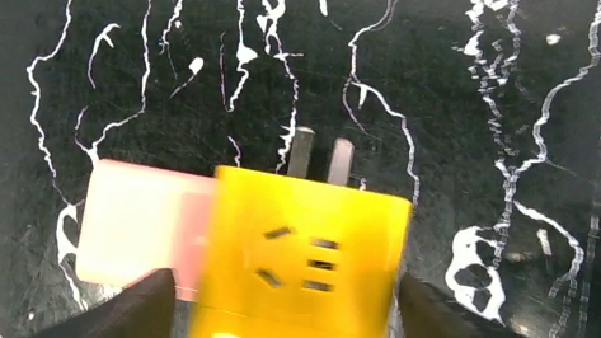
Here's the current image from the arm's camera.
[request] Suppose the picture is rotated 270 degrees counterclockwise. Is the pale pink plug then in the top or bottom half?
[reply] Top
[request] Is it wrong to say that the yellow socket cube at x=304, y=278 sits left of the pale pink plug from the camera's point of view?
[reply] Yes
